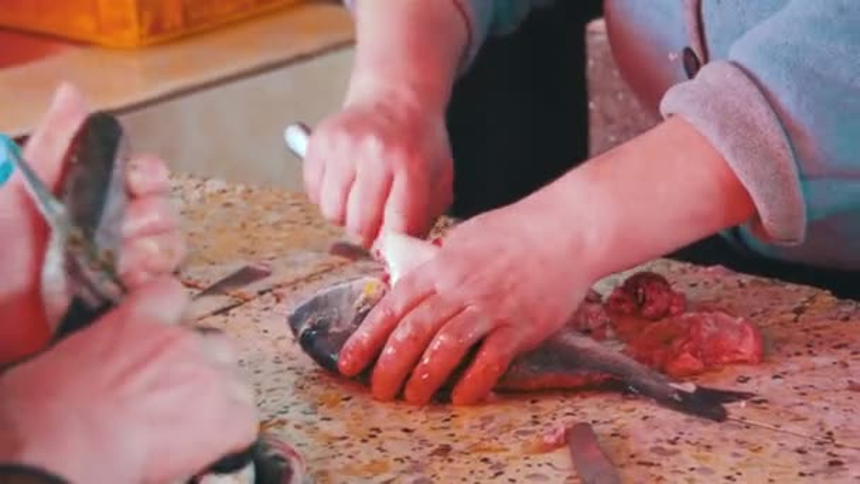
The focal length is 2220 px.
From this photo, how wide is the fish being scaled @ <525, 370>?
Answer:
Just about 0.10 meters.
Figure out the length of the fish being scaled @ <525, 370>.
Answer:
About 0.32 meters, I think.
